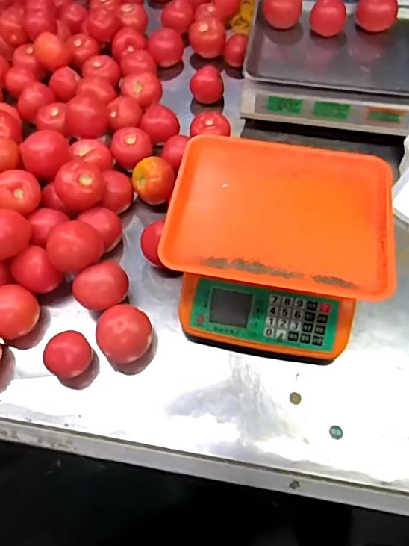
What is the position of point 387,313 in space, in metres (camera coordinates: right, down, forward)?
(0.276, 0.060, 0.677)

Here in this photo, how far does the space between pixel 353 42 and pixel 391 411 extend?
2.242 feet

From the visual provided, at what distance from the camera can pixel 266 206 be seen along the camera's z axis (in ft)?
2.061

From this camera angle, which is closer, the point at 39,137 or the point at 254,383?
the point at 254,383

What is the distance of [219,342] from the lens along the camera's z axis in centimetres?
63.5

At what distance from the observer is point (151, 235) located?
0.688m

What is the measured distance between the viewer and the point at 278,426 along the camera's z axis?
0.607 m

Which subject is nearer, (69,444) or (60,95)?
(69,444)

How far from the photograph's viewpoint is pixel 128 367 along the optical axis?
2.152ft

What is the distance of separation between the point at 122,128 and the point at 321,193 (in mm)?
377

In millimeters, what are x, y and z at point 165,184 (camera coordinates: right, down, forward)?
(-64, -145, 724)

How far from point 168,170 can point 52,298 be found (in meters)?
0.276

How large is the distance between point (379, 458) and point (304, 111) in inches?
22.30

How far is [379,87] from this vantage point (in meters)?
0.761

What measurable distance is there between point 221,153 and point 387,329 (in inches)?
14.25

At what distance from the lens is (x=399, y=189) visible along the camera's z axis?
764 millimetres

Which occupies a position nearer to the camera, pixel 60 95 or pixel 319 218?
pixel 319 218

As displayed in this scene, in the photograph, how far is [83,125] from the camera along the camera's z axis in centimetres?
77.0

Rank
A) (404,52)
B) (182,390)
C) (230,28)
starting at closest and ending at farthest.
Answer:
(182,390), (404,52), (230,28)

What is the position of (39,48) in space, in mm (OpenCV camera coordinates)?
(-323, -437, 847)

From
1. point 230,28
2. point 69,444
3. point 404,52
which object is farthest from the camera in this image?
point 230,28

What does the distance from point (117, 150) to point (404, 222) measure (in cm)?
50.9

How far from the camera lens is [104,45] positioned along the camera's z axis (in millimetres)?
958
